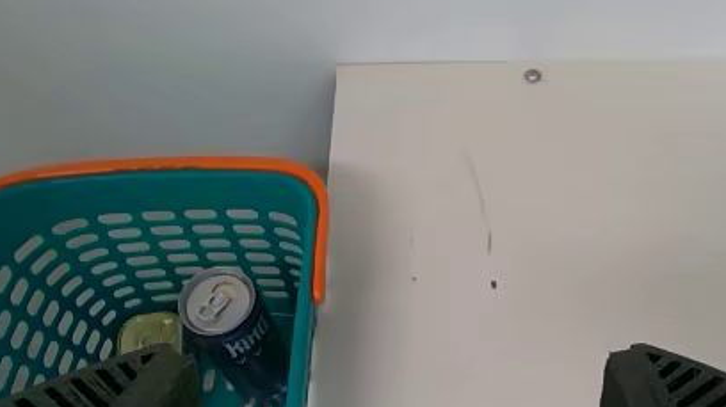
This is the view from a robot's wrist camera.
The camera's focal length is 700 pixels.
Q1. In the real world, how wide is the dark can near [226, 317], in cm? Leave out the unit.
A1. 5.0

